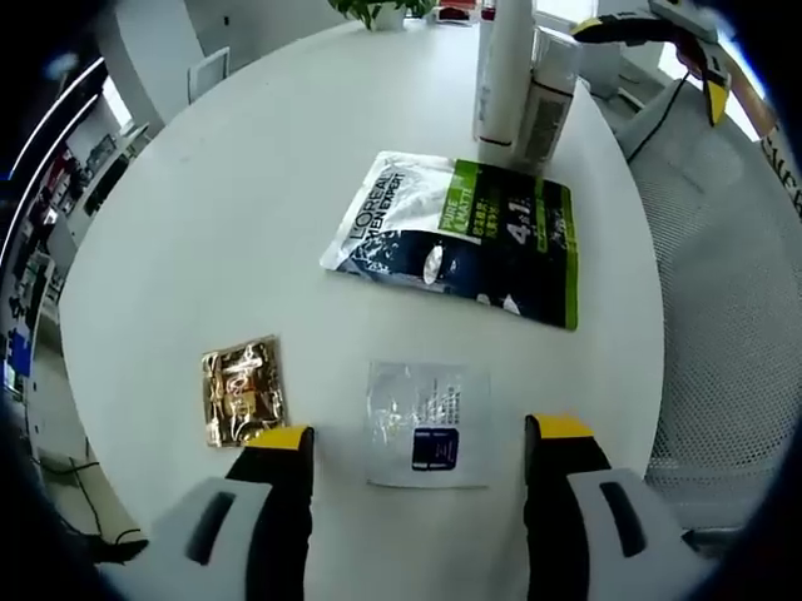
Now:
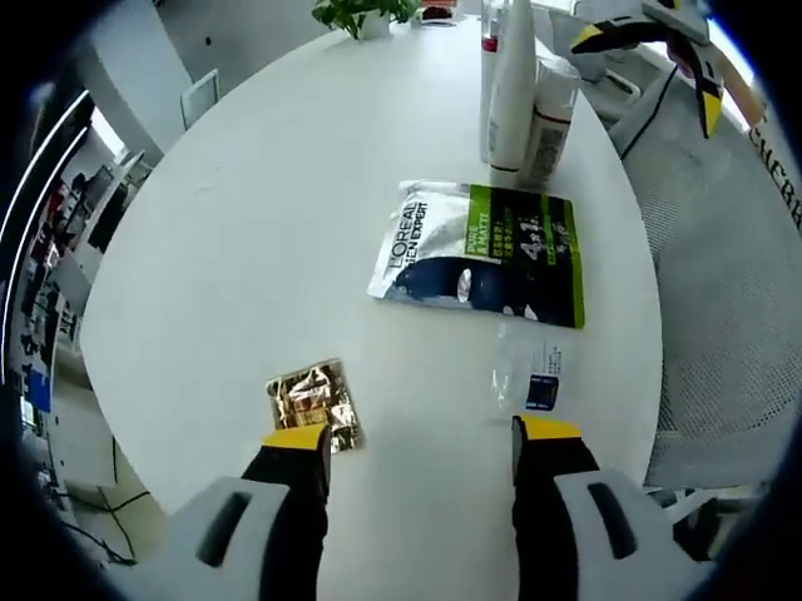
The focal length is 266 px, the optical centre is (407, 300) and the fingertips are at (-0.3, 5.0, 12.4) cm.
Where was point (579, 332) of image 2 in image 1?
[569, 333]
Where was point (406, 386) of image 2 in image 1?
[349, 376]
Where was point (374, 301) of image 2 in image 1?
[326, 273]
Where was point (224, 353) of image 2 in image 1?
[170, 323]
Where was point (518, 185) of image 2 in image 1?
[510, 165]
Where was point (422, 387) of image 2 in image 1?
[368, 380]
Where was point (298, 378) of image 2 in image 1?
[232, 355]
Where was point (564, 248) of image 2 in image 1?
[558, 236]
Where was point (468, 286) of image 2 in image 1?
[437, 265]
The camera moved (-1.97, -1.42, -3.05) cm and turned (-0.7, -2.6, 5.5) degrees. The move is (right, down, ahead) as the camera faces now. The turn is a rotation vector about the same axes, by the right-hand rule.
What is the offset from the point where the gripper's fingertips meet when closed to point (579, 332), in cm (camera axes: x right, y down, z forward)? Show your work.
In image 1: (569, 333)
Lens distortion: too large to triangulate
Depth ≈ 15.8 cm
Right of the camera ≈ 12.2 cm
Down from the camera ≈ 2.3 cm
From the fingertips = (right, down, depth) - fingertips = (12.2, 2.3, 15.8) - (-0.3, 5.0, 12.4) = (12.5, -2.7, 3.4) cm
Between the fingers? no
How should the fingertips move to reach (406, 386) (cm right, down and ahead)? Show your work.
In image 1: (349, 376)
Lens distortion: small
Without the rotation = (349, 376) rotated by (0.7, 2.6, -5.5) degrees = (369, 376)
Parallax in x = 369 - 406 = -37 px
Pixels from centre = 369 - 407 = -38 px
Depth = (focal length · move right - pixels from centre · move ahead) / parallax = (266 · (-1.97) - (-38) · (-3.05)) / (-37) = (-524.02 - 115.9) / (-37) = -639.92 / (-37) = 17.3 cm
Right of the camera ≈ -0.1 cm
Down from the camera ≈ 5.8 cm
From the fingertips = (right, down, depth) - fingertips = (-0.1, 5.8, 17.3) - (-0.3, 5.0, 12.4) = (0.2, 0.8, 4.9) cm
Between the fingers? no
